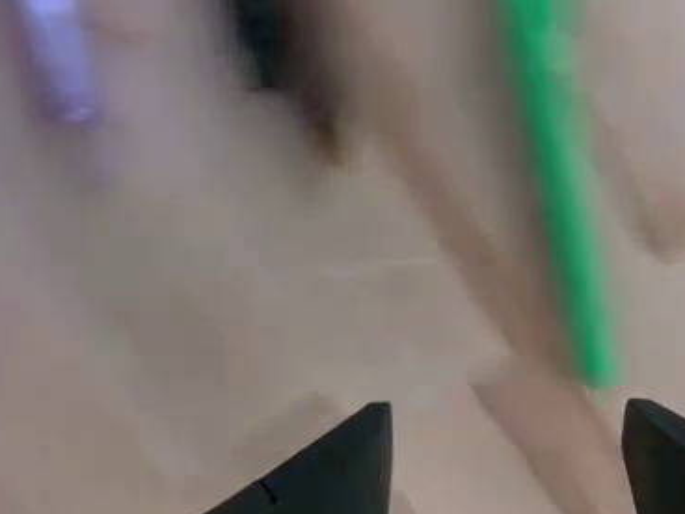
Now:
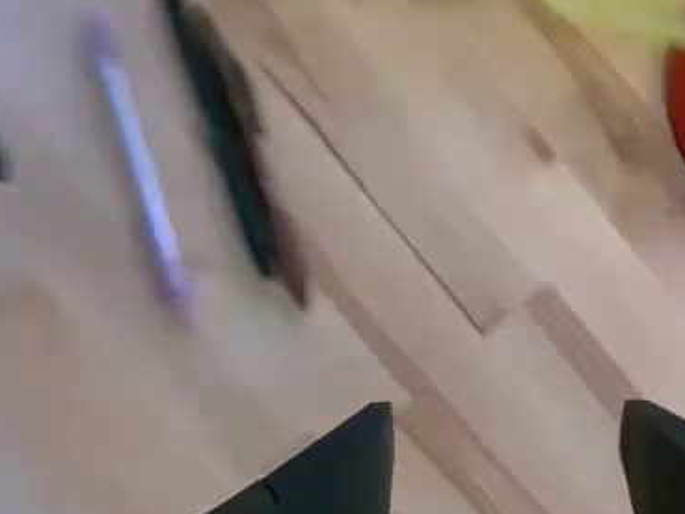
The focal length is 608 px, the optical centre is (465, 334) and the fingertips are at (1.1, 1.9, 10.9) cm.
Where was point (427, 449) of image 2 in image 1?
[525, 450]
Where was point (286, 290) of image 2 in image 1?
[300, 121]
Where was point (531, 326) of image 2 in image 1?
out of view
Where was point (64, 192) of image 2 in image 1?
out of view
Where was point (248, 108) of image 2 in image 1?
out of view
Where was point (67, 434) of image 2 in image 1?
out of view
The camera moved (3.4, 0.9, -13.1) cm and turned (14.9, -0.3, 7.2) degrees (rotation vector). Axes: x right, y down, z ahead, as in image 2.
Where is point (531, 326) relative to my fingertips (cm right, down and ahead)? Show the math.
Same point in image 1: out of view, so can't triangulate
Depth by eye ≈ 29.4 cm
Right of the camera = (x - centre x) × depth / focal length = (531 - 465) × 29.4 / 608 = 3.2 cm
Down from the camera = (y - centre y) × depth / focal length = (326 - 334) × 29.4 / 608 = -0.4 cm
From the fingertips = (right, down, depth) - fingertips = (3.2, -0.4, 29.4) - (1.1, 1.9, 10.9) = (2.1, -2.3, 18.5) cm
Is that point where the fingertips would close? no
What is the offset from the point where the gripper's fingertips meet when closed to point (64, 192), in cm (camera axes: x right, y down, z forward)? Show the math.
Same point in image 1: out of view, so can't triangulate
Depth by eye ≈ 25.8 cm
Right of the camera ≈ -17.2 cm
Down from the camera ≈ -6.1 cm
From the fingertips = (right, down, depth) - fingertips = (-17.2, -6.1, 25.8) - (1.1, 1.9, 10.9) = (-18.3, -8.0, 14.9) cm
Is that point where the fingertips would close? no
